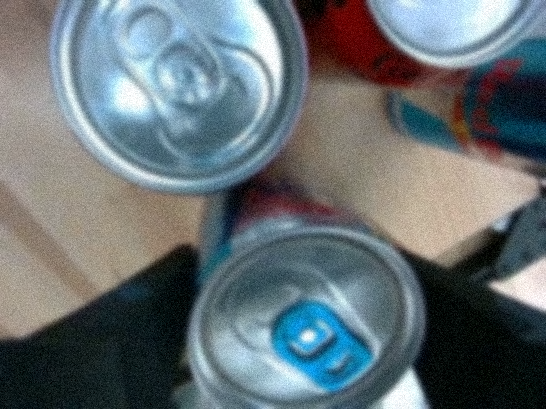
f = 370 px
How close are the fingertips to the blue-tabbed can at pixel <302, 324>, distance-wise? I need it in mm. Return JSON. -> {"estimate_mm": 32}
